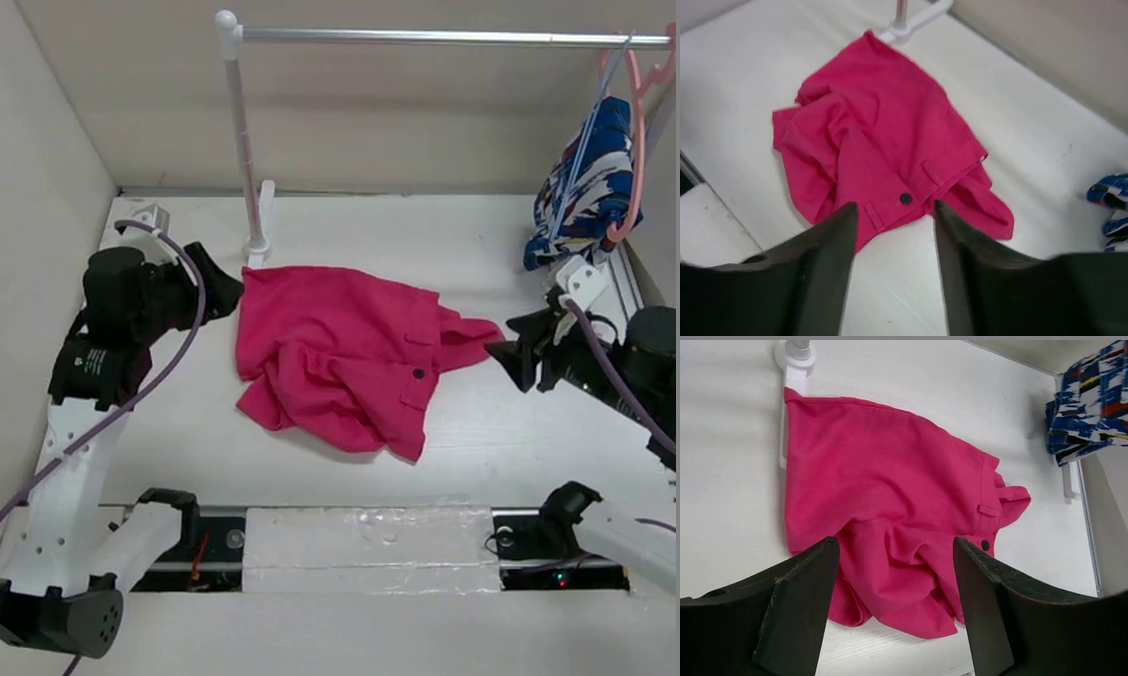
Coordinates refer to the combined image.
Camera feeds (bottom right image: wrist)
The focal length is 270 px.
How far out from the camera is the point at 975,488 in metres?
0.495

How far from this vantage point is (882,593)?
0.364 metres

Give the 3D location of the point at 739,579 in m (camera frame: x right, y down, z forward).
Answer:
(-0.213, 0.087, 0.348)

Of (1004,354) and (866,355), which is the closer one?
(866,355)

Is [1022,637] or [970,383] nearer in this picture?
[1022,637]

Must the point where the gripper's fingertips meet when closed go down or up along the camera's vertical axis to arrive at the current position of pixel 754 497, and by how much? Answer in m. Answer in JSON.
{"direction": "up", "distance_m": 0.036}

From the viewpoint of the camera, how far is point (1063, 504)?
0.712m

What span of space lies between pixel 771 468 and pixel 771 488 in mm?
30

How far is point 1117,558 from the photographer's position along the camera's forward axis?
2.482ft

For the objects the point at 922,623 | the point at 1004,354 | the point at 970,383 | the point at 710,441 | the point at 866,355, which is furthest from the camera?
the point at 1004,354

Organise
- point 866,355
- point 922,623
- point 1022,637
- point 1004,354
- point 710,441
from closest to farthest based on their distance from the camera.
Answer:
1. point 1022,637
2. point 710,441
3. point 922,623
4. point 866,355
5. point 1004,354

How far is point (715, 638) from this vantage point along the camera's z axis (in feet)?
0.181

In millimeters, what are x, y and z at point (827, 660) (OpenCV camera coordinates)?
(-111, 208, 381)

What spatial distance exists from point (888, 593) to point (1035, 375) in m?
0.724

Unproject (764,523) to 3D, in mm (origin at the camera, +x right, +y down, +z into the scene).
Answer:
(-193, 16, 371)

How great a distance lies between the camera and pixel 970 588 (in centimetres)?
11.1

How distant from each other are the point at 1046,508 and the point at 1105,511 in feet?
0.803

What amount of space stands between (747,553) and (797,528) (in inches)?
2.77

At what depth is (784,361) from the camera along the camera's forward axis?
15.96 inches

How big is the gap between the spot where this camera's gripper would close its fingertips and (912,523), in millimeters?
301

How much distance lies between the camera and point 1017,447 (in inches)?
25.87

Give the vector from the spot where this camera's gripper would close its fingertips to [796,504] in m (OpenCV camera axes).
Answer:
(-0.146, -0.027, 0.229)

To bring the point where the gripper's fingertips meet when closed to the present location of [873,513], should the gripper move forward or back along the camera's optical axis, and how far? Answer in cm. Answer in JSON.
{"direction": "forward", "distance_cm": 24.6}

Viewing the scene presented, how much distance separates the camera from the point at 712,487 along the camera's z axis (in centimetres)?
34.9

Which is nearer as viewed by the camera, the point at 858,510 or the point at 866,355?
the point at 858,510

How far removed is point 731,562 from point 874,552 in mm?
182

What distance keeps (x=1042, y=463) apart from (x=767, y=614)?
751 millimetres
